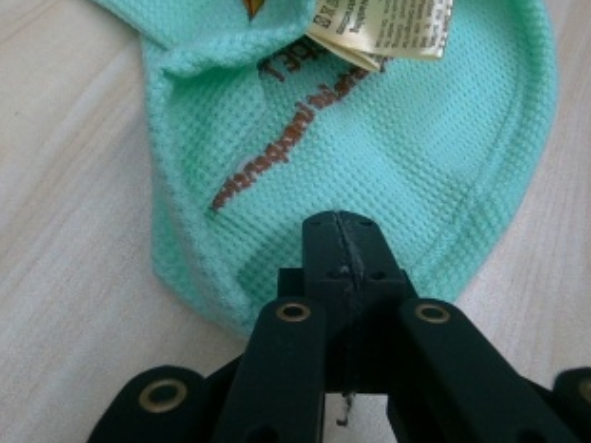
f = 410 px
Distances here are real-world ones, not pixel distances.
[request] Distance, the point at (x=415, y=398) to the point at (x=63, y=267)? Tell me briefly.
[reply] Roughly 0.090 m.
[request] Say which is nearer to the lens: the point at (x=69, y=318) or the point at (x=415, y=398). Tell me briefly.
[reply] The point at (x=415, y=398), I think.
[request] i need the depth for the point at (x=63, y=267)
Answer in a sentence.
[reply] I'd say 0.106 m.
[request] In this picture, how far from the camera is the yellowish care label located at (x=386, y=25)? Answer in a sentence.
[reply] The depth is 0.113 m.
